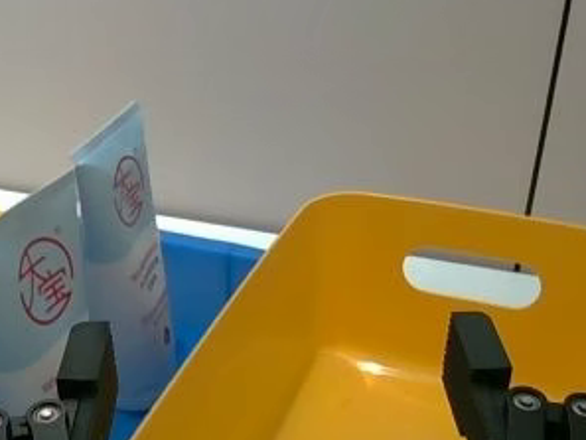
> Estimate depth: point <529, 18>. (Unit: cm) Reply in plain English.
Measured from the camera, point <529, 18> is 55 cm away.
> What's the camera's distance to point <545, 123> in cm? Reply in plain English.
The distance between the lens and point <545, 123> is 58 cm.
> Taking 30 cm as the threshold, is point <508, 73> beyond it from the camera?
Yes.
